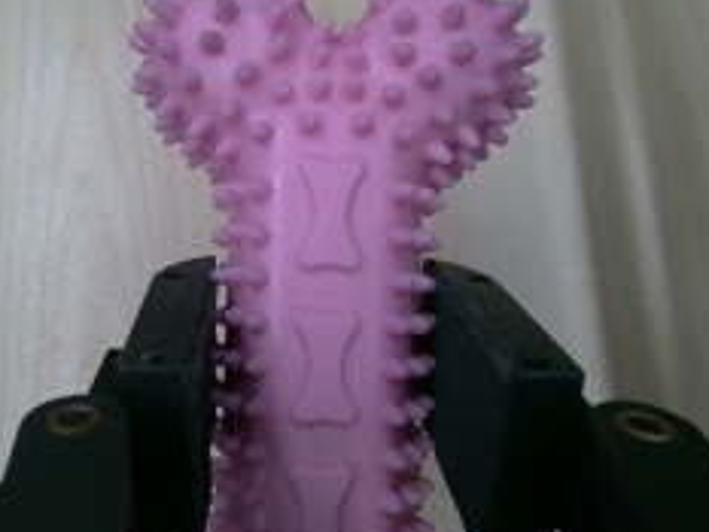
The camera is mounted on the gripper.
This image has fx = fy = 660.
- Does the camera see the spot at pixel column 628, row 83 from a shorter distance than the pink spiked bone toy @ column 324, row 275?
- nope
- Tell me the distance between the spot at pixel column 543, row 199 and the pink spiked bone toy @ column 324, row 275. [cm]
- The direct distance between the spot at pixel column 543, row 199 and the pink spiked bone toy @ column 324, row 275 works out to 10.7 cm.
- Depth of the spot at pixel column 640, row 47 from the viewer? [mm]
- Measured from the camera, the spot at pixel column 640, row 47 is 181 mm away.
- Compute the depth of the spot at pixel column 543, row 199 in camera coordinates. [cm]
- In camera coordinates, the spot at pixel column 543, row 199 has a depth of 17.2 cm.
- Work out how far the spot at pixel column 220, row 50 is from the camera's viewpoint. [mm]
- From the viewpoint of this photo, the spot at pixel column 220, row 50 is 81 mm away.
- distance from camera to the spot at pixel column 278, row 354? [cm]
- The camera is separated from the spot at pixel column 278, row 354 by 7.8 cm.
